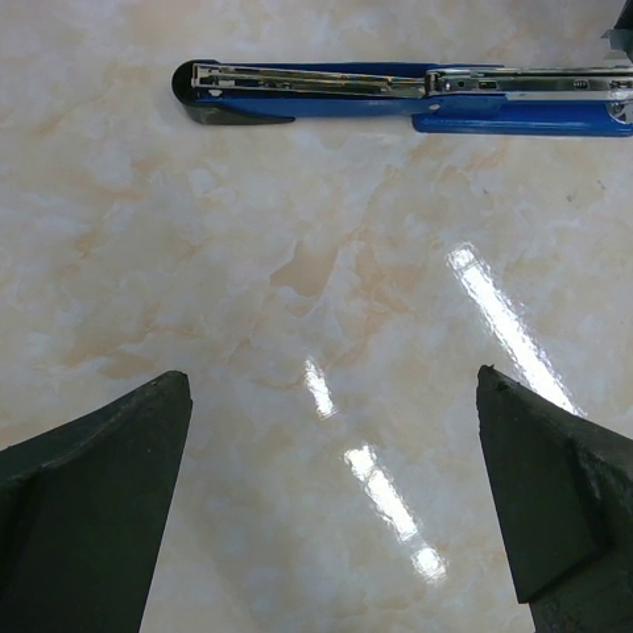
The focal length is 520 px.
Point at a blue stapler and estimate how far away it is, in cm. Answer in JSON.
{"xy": [471, 99], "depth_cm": 28.8}
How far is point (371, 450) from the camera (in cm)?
29.0
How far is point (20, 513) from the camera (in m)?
0.071
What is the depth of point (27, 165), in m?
0.289
